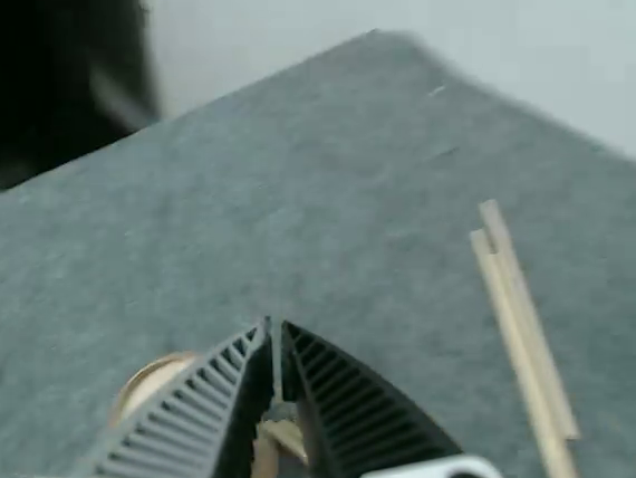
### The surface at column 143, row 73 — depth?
Roughly 124.9 cm.

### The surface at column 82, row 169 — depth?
Roughly 42.1 cm.

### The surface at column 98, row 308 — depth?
Roughly 33.7 cm.

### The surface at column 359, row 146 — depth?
Roughly 43.5 cm.

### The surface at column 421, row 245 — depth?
Roughly 36.3 cm.

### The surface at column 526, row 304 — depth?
Roughly 33.3 cm.

